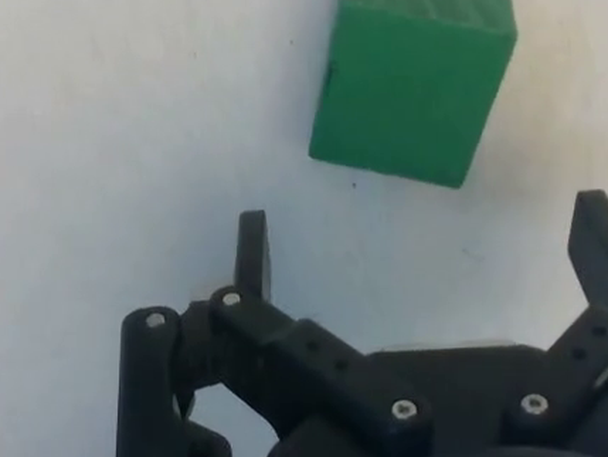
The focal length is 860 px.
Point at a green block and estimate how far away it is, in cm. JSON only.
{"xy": [421, 51], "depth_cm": 23.6}
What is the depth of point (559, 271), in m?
0.343
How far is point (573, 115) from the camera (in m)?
0.297
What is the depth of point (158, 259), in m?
0.361
